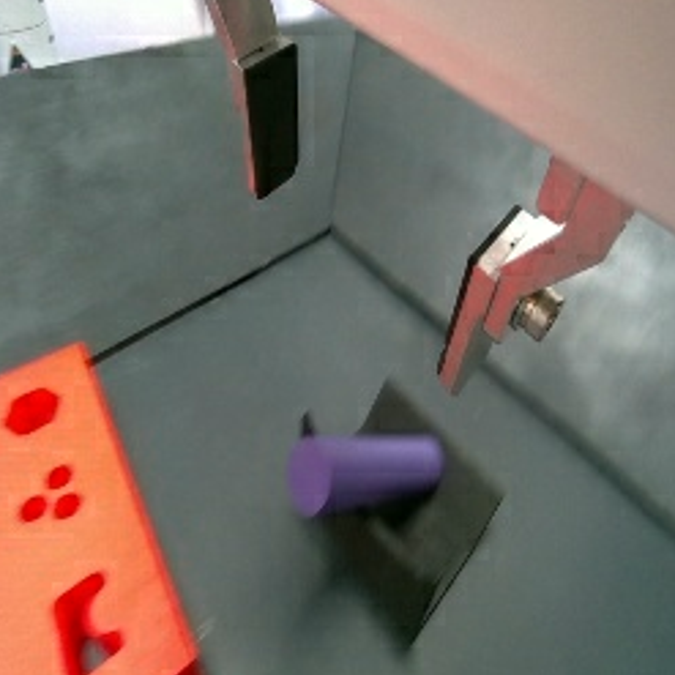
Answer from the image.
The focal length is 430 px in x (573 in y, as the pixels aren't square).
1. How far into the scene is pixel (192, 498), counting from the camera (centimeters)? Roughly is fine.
34
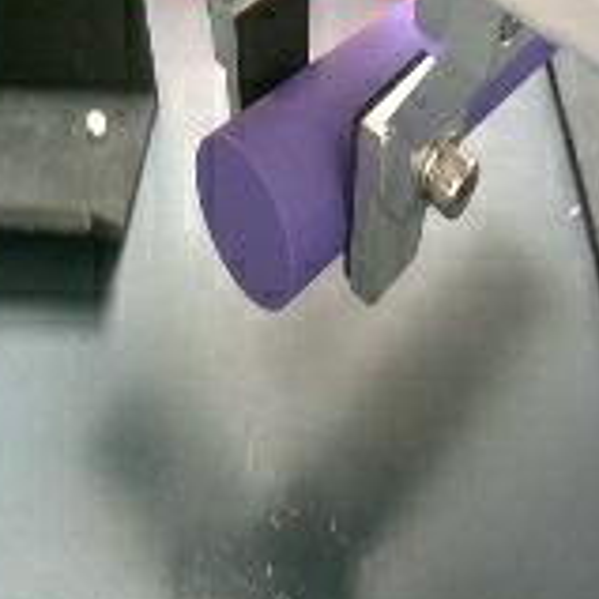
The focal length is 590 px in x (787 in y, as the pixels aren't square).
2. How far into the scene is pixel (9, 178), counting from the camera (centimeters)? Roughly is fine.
27
